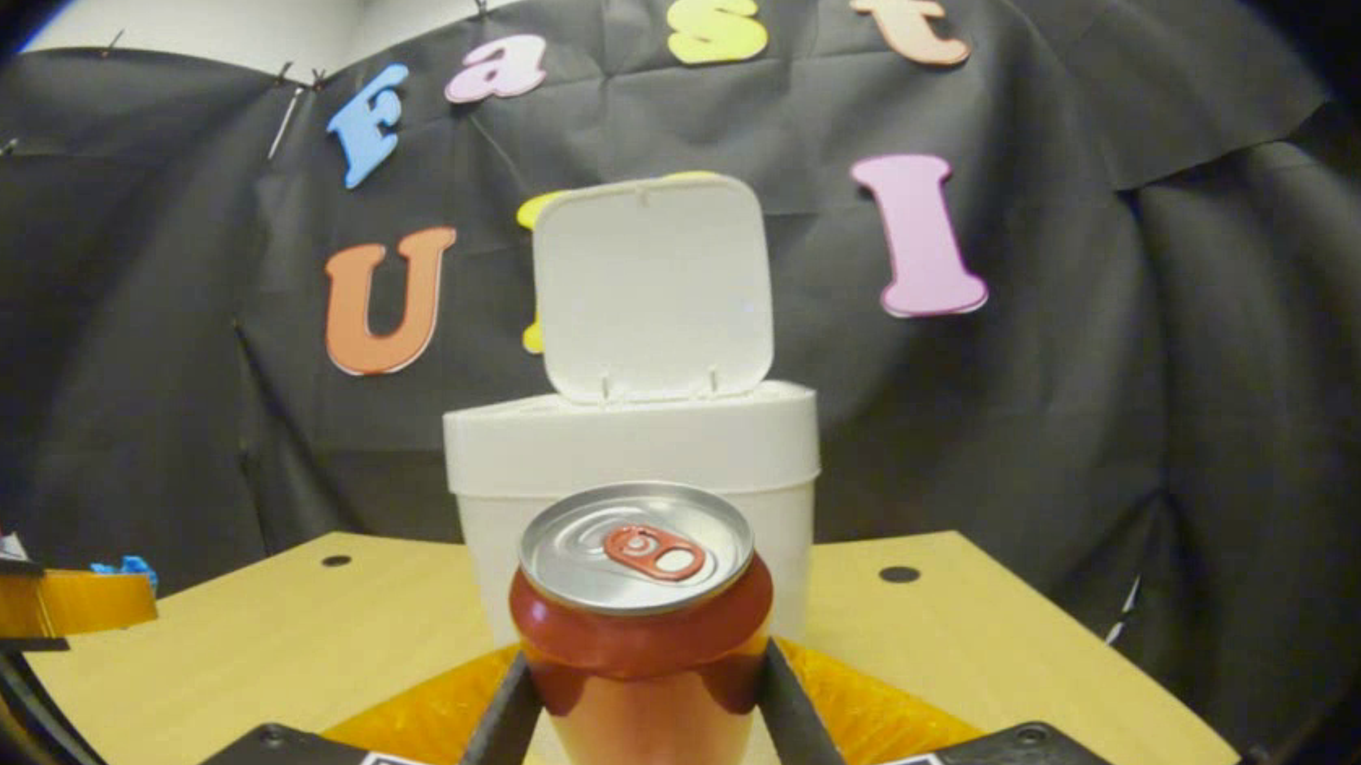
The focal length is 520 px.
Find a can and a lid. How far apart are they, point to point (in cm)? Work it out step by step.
Can: pixel (639, 600), depth ≈ 9.8 cm
Lid: pixel (653, 278), depth ≈ 40.9 cm
Difference across the image ≈ 17.2 cm
Depth difference = 40.9 − 9.8 = 31.1 cm
Straight-line distance = √(difference across the image² + depth difference²) = √(17.2² + 31.1²) = 35.5 cm
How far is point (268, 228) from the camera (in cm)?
87.8
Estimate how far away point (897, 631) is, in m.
0.461
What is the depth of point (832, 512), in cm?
74.7
